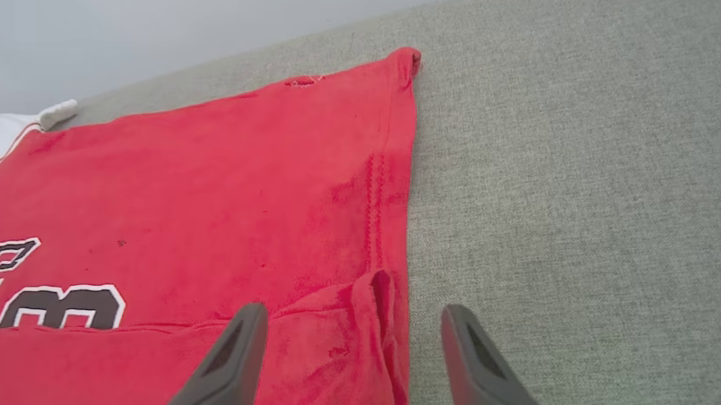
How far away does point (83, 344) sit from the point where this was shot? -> approx. 20.5 centimetres
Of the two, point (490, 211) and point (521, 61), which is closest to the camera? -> point (490, 211)
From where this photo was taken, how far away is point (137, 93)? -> approx. 35.8 centimetres
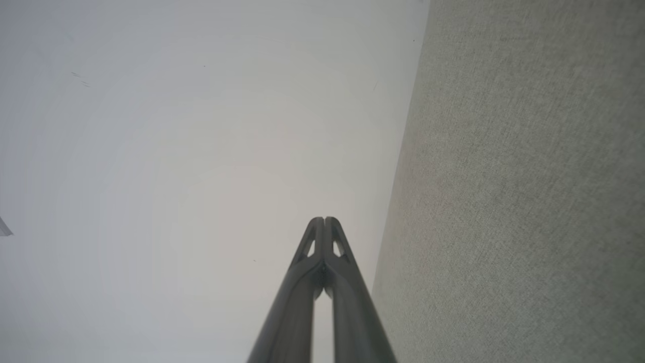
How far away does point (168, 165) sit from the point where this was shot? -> approx. 58.1 centimetres
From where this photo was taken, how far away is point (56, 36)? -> approx. 44.4 centimetres
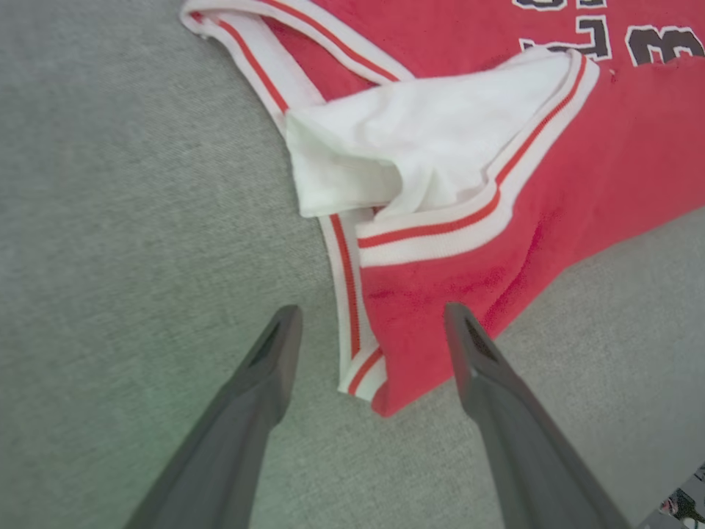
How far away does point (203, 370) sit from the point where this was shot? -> approx. 14.6 centimetres
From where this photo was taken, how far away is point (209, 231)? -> approx. 15.2 centimetres
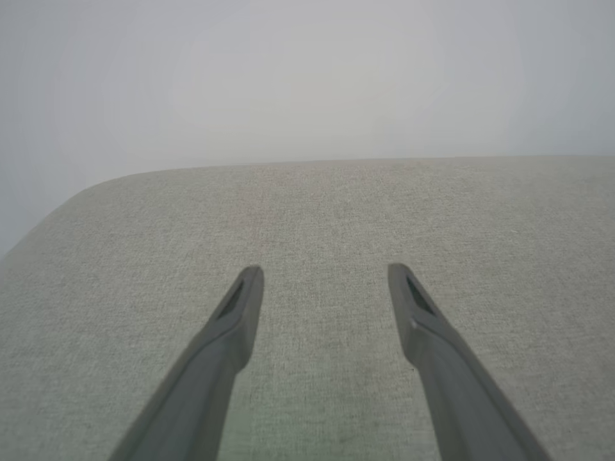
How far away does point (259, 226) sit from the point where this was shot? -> approx. 27.7 centimetres
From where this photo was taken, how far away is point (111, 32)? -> approx. 46.6 centimetres
